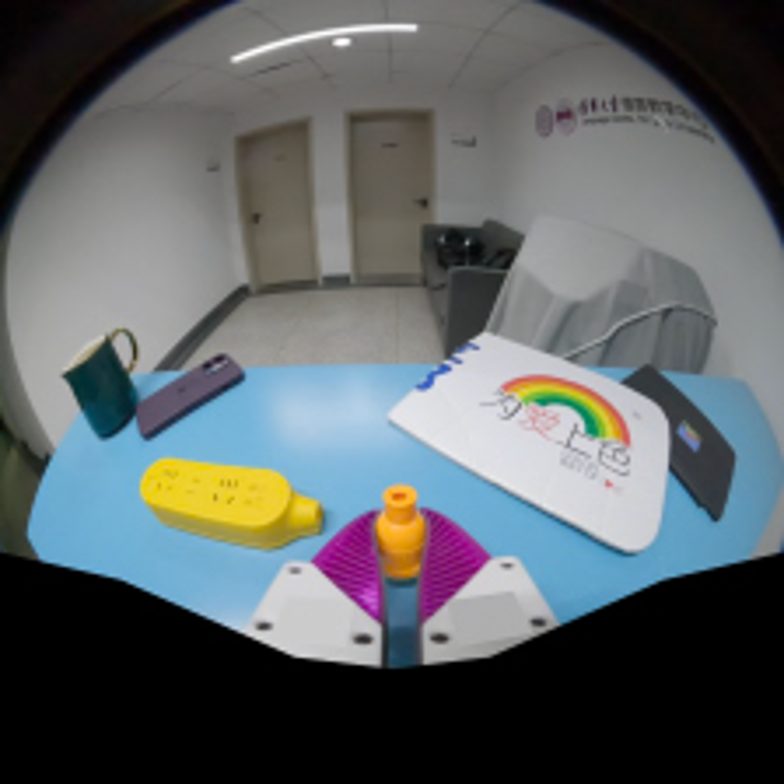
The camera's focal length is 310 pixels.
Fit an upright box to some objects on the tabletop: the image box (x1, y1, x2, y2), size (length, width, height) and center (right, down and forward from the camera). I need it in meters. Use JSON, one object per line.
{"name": "yellow power strip", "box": [140, 458, 322, 550], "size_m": [0.166, 0.054, 0.034], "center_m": [-0.132, 0.089, 0.199]}

